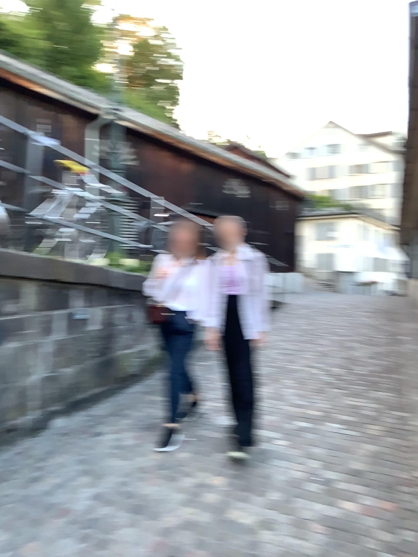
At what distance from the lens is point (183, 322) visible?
356 cm

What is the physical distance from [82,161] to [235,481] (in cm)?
309

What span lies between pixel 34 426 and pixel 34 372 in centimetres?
41

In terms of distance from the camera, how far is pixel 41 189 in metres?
3.84

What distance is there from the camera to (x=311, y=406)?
13.9 ft

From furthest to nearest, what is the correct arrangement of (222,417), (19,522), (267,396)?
(267,396) → (222,417) → (19,522)

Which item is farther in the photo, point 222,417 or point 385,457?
point 222,417

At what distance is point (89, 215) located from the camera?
4711 millimetres

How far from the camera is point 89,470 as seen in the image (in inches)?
118

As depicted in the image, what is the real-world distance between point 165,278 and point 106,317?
1.13m

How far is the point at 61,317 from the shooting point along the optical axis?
3818mm

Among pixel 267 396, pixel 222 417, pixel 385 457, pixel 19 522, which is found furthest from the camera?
pixel 267 396

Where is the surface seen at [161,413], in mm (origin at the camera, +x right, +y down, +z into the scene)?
(-408, 1225, 4020)

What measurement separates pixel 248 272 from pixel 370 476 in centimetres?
158

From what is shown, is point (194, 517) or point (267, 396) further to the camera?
point (267, 396)

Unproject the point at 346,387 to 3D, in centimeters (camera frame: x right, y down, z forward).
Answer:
(142, 118, 475)

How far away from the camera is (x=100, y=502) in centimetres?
265

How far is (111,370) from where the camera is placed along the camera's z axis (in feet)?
15.0

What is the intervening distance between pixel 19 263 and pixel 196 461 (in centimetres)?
187

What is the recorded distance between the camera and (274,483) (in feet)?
9.44

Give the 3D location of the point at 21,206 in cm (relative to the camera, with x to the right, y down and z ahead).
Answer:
(-145, -51, 361)

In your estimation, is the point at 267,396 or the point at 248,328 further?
the point at 267,396

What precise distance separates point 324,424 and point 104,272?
234cm
